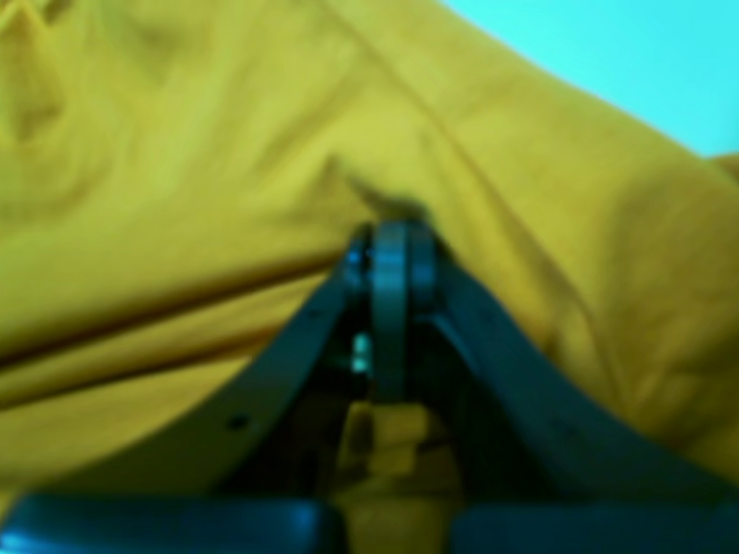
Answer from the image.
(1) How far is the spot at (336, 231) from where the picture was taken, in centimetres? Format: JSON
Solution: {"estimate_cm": 12.3}
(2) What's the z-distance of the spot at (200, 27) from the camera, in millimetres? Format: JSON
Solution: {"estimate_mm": 141}
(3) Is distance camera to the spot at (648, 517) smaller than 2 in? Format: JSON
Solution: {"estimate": true}
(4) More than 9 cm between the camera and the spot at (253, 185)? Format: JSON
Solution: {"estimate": true}
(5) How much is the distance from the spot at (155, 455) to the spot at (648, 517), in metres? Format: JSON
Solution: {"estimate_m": 0.055}
